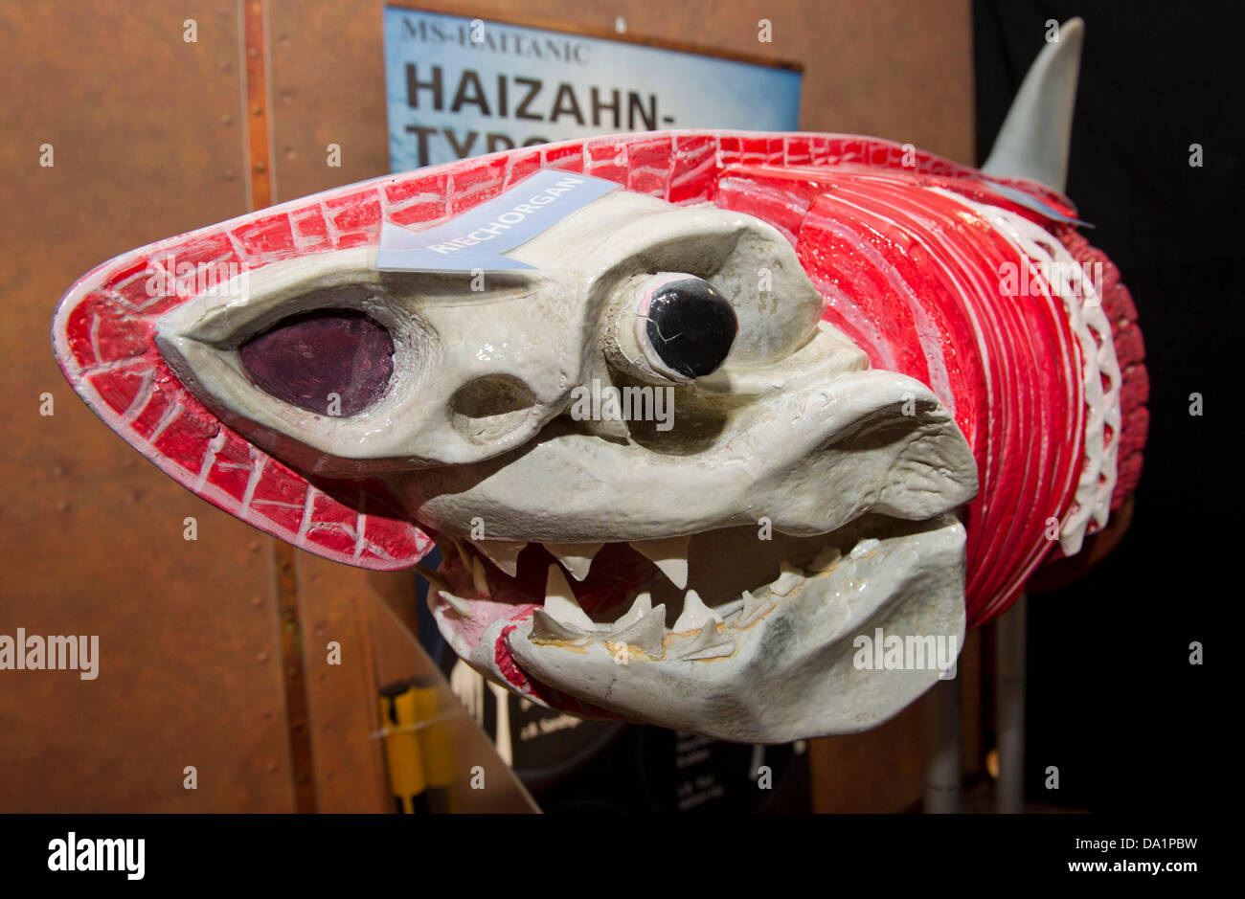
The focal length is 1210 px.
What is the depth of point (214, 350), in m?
0.726
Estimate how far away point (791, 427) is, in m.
0.817
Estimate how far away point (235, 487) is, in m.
0.828
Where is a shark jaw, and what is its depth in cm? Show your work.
Pixel: (710, 625)
Edges: (441, 629), (963, 621)
Size in pixels = √((963 - 441)² + (629 - 621)²) = 522 px
Physical size ≈ 39.2 cm
Depth = focal length · physical size / size in pixels = 1210 · 39.2 / 522 = 90.9 cm
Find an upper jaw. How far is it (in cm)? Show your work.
Pixel: (723, 481)
Edges: (410, 505), (962, 441)
Size in pixels = √((962 - 410)² + (505 - 441)²) = 556 px
Physical size ≈ 37.5 cm
Depth = focal length · physical size / size in pixels = 1210 · 37.5 / 556 = 81.6 cm
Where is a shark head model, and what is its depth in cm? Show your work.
Pixel: (644, 407)
Edges: (61, 363), (1129, 444)
Size in pixels = √((1129 - 61)² + (444 - 363)²) = 1071 px
Physical size ≈ 74.6 cm
Depth = focal length · physical size / size in pixels = 1210 · 74.6 / 1071 = 84.3 cm
